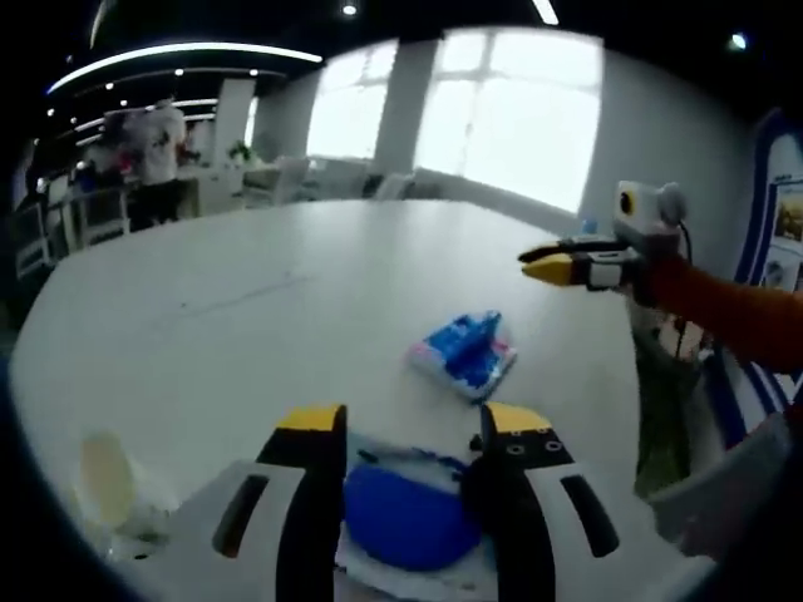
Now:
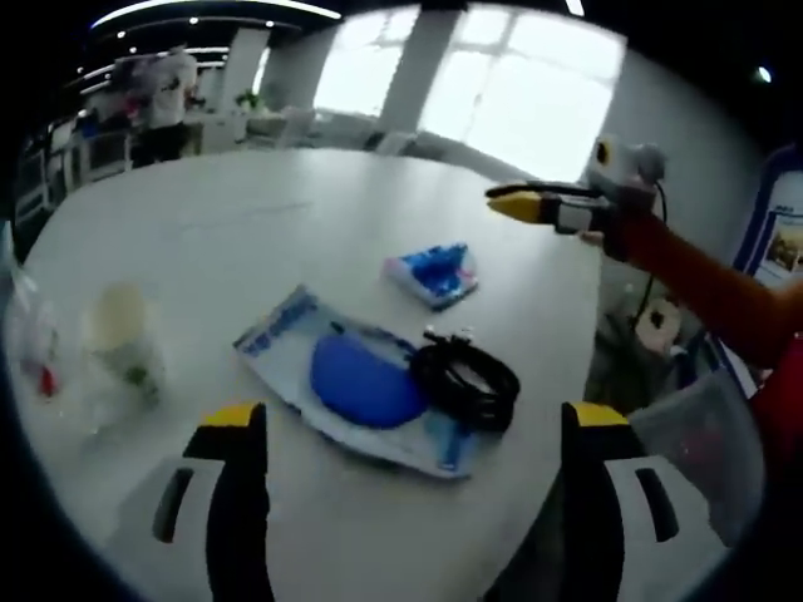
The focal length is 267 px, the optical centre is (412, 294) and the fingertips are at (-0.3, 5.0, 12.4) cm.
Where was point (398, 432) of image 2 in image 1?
[456, 569]
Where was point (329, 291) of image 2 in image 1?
[348, 399]
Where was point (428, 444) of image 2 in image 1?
[489, 576]
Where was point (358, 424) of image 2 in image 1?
[411, 571]
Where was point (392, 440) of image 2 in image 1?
[450, 580]
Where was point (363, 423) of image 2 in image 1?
[416, 569]
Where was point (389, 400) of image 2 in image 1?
[441, 537]
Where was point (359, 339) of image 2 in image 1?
[394, 465]
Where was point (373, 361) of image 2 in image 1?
[416, 492]
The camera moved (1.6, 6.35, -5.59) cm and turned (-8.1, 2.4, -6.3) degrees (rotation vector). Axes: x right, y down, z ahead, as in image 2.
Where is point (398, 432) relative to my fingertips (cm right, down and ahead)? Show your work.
In image 1: (456, 569)
Lens distortion: too large to triangulate
Estimated depth ≈ 18.6 cm
Right of the camera ≈ -1.1 cm
Down from the camera ≈ 10.6 cm
From the fingertips = (right, down, depth) - fingertips = (-1.1, 10.6, 18.6) - (-0.3, 5.0, 12.4) = (-0.8, 5.6, 6.2) cm
Would closing now pinch that exact spot? no
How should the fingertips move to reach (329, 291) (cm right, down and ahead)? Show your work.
In image 1: (348, 399)
Lens distortion: too large to triangulate
Estimated depth ≈ 30.5 cm
Right of the camera ≈ -9.8 cm
Down from the camera ≈ -0.4 cm
From the fingertips = (right, down, depth) - fingertips = (-9.8, -0.4, 30.5) - (-0.3, 5.0, 12.4) = (-9.5, -5.4, 18.1) cm
Would closing now pinch that exact spot? no
